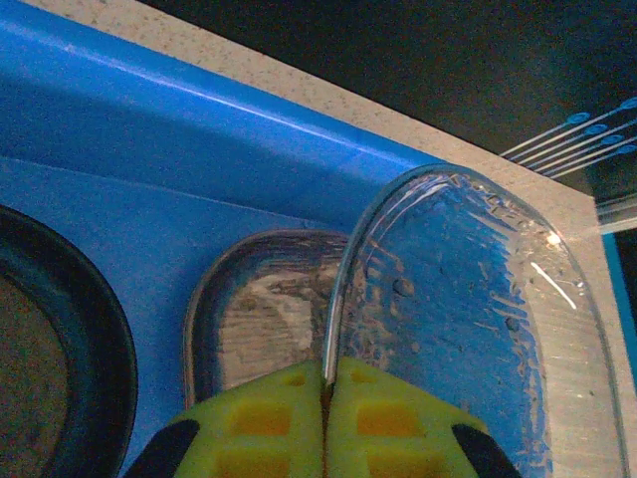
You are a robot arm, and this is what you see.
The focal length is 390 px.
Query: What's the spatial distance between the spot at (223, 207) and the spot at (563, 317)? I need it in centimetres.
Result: 18.6
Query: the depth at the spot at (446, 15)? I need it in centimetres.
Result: 26.2
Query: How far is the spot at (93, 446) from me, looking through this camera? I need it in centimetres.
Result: 14.4
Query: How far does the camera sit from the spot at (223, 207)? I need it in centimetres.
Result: 23.5
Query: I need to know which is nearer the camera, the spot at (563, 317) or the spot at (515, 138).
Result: spot at (563, 317)
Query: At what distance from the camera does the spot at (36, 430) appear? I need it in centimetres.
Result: 14.5
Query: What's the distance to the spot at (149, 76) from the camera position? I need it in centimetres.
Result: 13.5
